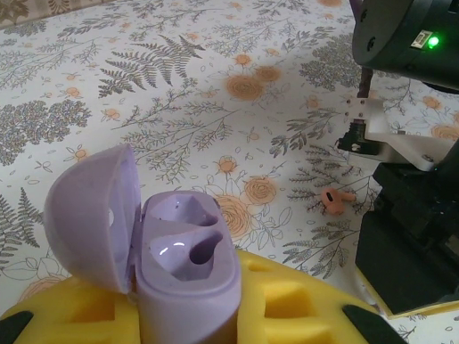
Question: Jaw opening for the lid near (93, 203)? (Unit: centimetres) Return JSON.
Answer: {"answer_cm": 2.2}

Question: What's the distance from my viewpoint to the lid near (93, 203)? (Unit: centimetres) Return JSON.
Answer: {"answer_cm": 6.8}

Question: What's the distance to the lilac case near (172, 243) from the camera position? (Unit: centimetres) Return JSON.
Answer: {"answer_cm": 7.6}

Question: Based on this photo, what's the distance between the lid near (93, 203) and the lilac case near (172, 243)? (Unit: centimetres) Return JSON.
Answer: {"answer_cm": 2.0}

